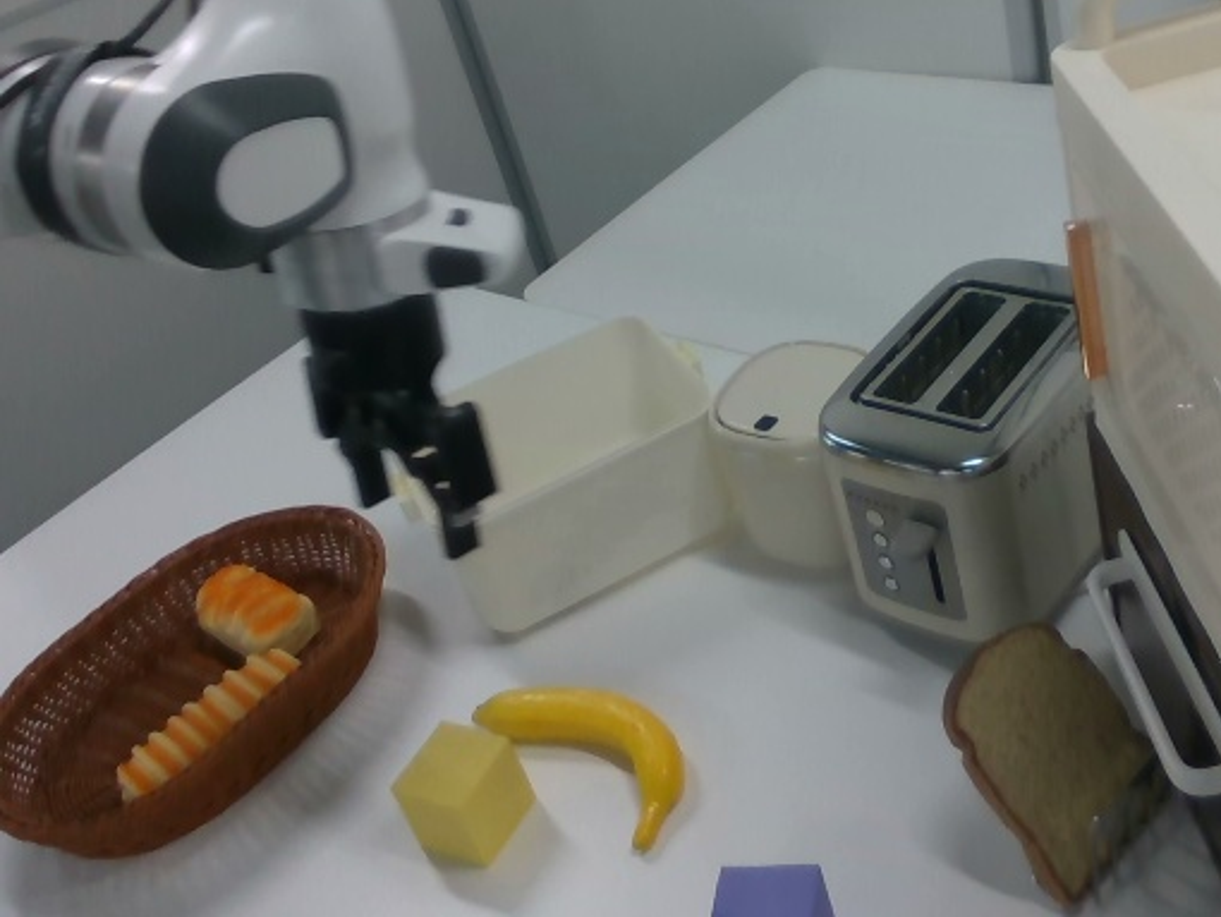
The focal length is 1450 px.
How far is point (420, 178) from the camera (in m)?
0.791
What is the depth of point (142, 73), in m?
0.677
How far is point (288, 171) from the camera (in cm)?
68.6
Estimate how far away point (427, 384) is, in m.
0.822
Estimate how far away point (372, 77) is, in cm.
73.7
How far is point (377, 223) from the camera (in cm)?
76.2
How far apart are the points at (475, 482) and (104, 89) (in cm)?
28.8
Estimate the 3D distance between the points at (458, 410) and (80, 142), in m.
0.240
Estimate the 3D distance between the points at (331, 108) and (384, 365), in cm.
15.8
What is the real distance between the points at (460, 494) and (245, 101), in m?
0.254
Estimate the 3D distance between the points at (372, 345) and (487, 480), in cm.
10.0
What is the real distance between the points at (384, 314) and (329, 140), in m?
0.122
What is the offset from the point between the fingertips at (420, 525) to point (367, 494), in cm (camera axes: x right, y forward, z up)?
-3.8, 1.9, 1.7
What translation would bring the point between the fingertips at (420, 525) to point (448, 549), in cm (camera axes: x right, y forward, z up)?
2.6, -4.0, -0.9
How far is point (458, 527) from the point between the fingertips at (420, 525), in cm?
6.2
